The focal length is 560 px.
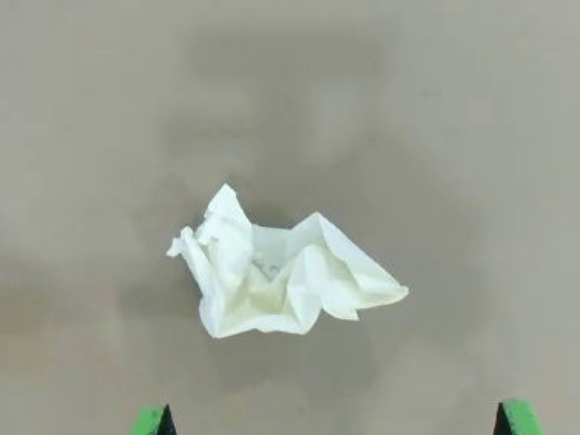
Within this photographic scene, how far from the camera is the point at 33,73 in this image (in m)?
0.22

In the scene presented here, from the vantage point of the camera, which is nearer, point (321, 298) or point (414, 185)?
point (321, 298)

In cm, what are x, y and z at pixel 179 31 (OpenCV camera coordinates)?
(-4.6, -7.6, 21.7)

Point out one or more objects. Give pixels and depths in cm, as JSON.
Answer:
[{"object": "crumpled white paper wad", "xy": [281, 276], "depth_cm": 21.8}]

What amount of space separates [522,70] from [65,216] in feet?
0.67

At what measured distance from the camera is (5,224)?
0.23 meters

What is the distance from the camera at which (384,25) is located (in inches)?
8.62

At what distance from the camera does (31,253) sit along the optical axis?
22.8cm

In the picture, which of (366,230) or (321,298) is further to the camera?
(366,230)

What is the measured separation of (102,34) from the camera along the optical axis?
216 millimetres

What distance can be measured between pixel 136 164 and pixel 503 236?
0.520 ft

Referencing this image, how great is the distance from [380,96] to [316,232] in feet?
0.20

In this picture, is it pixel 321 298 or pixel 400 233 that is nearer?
pixel 321 298

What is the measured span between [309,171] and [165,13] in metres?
0.09

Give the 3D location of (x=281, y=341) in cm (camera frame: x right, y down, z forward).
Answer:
(-0.4, 5.3, 23.5)

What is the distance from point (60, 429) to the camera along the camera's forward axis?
0.24 metres

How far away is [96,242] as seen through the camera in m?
0.23

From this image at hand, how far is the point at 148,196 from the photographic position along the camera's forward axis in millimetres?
226
